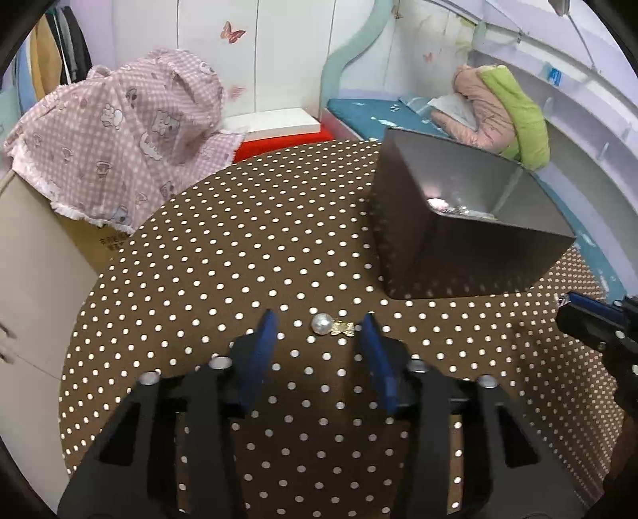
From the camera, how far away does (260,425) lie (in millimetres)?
93

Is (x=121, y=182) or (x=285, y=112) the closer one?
(x=121, y=182)

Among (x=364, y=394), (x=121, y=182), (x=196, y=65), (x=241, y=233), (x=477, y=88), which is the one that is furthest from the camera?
(x=477, y=88)

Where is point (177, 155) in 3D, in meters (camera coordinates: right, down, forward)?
(-0.513, -0.369, 0.725)

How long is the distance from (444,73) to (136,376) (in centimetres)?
202.8

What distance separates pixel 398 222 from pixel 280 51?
4.356 ft

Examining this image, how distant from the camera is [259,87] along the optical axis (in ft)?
3.447

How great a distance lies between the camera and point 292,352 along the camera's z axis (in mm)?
118

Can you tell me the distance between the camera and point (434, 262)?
0.113 metres

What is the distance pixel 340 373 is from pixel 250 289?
0.070 m

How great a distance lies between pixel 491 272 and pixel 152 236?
0.784ft

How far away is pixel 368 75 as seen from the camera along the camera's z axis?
114.9cm

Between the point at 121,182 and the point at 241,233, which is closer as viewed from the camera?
the point at 241,233

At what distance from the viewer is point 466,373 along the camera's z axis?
112mm

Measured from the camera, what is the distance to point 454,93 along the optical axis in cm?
99.4

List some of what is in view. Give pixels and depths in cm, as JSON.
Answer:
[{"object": "pearl earring", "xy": [333, 325], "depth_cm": 12.4}, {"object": "bench", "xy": [199, 280], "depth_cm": 13.9}]

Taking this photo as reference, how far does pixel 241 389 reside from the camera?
0.216ft

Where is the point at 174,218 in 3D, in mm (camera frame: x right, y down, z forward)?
(-116, -31, 171)
